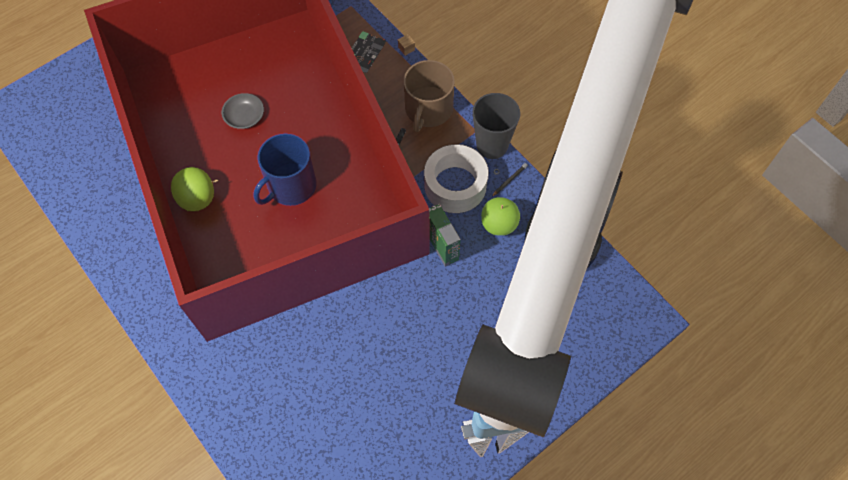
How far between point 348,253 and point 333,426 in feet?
0.90

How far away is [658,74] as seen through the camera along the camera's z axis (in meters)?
2.65

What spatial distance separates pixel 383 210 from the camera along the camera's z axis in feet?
4.85

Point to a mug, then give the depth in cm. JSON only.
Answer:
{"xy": [428, 87], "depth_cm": 158.8}

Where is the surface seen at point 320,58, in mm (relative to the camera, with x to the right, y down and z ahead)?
(-200, -352, 1620)

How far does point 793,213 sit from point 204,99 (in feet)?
5.68

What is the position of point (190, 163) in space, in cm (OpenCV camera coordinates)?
(-42.5, -13.9, 152.2)

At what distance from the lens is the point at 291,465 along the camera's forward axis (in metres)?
1.29

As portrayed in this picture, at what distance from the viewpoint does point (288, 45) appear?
1634 millimetres

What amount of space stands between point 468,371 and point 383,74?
84.0 centimetres

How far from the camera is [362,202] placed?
148.6 cm

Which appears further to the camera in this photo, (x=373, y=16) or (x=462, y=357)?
(x=373, y=16)

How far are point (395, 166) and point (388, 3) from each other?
5.133 ft

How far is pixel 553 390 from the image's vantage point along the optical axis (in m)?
0.90

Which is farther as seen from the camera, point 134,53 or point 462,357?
point 134,53

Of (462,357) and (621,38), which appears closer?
(621,38)

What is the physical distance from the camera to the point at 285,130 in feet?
5.09

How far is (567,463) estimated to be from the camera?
2139 mm

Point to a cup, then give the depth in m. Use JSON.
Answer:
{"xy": [495, 119], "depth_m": 1.514}
